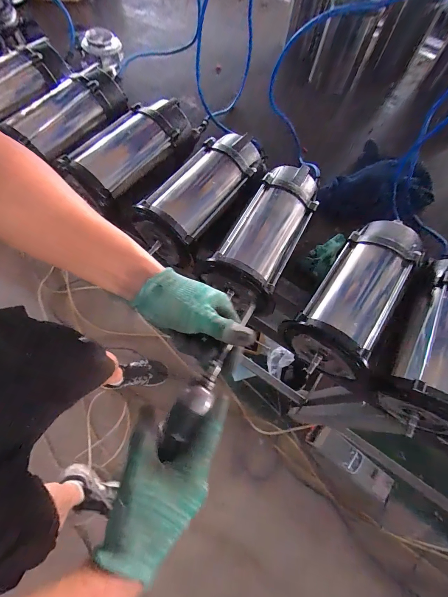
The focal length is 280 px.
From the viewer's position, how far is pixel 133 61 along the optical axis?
806 millimetres

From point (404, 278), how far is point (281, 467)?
102.1cm

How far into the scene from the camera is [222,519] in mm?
1128

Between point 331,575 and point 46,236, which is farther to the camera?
point 331,575

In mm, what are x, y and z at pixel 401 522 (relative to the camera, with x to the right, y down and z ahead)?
(669, 845, 1044)

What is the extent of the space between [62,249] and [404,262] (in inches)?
18.46

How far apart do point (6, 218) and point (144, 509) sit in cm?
32.8

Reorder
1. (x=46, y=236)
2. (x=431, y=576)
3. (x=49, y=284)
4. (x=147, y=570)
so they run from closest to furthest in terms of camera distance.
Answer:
(x=147, y=570), (x=46, y=236), (x=431, y=576), (x=49, y=284)

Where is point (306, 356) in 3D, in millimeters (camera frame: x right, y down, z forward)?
(135, 96, 453)

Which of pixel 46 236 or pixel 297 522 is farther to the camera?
pixel 297 522

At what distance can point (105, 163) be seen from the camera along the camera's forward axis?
0.508m

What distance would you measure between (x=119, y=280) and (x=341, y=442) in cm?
109.9

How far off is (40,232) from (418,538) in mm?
1512

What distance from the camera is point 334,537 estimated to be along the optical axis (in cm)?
102.1

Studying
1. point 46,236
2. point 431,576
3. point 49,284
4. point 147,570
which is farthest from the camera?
point 49,284

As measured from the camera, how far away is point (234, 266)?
392mm

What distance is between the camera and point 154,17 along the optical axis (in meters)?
0.901

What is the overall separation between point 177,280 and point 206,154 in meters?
0.285

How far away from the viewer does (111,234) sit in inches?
12.22

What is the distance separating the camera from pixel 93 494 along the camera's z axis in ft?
3.100

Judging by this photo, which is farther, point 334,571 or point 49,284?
point 49,284

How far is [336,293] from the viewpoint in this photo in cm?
44.6

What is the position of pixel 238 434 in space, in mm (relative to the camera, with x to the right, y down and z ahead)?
(61, 583, 1185)
